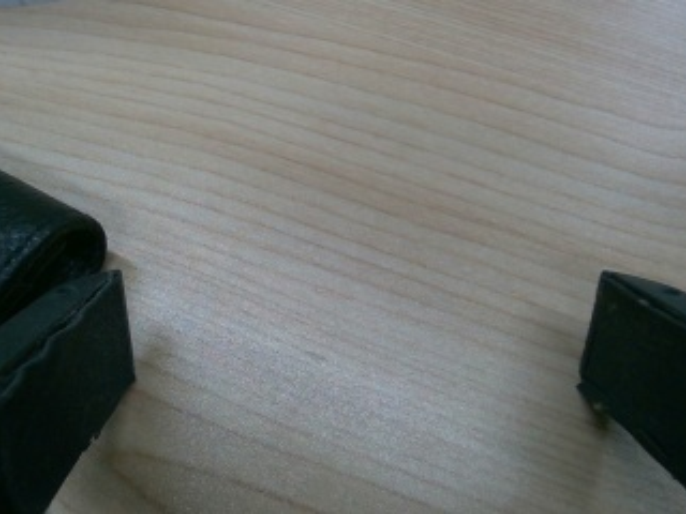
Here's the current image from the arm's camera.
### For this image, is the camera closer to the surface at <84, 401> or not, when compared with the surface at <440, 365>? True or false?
True.

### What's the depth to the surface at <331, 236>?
10.9 cm.

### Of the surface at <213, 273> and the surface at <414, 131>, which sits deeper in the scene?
The surface at <414, 131>.

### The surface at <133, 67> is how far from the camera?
13.2 cm.

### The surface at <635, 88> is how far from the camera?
13.6 cm.

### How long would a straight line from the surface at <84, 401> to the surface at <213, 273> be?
4.2 cm.

